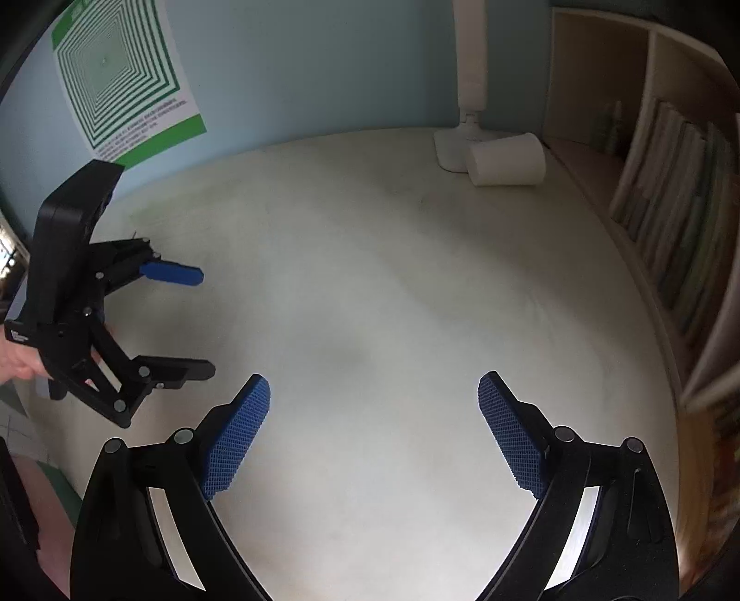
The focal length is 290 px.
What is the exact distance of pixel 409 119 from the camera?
441 millimetres

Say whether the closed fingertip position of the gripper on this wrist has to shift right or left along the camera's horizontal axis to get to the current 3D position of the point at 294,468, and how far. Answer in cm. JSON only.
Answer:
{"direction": "left", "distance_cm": 5.5}

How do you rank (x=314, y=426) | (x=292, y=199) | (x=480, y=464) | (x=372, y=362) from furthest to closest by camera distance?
(x=292, y=199), (x=372, y=362), (x=314, y=426), (x=480, y=464)

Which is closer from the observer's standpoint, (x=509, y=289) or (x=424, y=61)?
(x=509, y=289)

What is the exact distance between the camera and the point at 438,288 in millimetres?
233

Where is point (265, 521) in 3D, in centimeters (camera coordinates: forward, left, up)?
(14.0, 7.5, -15.1)

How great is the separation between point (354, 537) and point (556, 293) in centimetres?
24.8

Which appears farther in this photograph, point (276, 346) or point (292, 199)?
point (292, 199)

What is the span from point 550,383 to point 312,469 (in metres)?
0.178

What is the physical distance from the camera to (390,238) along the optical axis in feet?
0.901

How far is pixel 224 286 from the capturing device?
0.268m

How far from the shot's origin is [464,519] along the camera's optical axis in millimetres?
131

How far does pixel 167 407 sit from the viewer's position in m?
0.195

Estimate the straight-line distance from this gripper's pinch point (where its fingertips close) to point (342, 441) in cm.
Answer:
7.4

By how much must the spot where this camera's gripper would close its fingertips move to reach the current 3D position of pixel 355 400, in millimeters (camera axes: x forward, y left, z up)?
(59, 14, -31)

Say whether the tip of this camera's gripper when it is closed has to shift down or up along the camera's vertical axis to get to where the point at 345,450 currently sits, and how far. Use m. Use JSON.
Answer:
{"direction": "down", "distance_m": 0.061}

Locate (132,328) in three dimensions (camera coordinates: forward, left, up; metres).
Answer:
(0.254, 0.299, -0.033)

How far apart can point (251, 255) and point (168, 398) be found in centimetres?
17.6

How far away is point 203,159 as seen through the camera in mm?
516

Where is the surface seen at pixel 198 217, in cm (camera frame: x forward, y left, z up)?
(36.5, 27.2, 13.1)

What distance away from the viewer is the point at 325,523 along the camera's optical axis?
14.0 cm

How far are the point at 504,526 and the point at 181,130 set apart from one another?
2.672 feet

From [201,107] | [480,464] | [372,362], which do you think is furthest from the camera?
[201,107]

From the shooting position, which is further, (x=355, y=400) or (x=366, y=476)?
(x=355, y=400)

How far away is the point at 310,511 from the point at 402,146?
0.467m

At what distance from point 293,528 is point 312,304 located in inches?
7.07

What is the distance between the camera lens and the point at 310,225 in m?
0.304
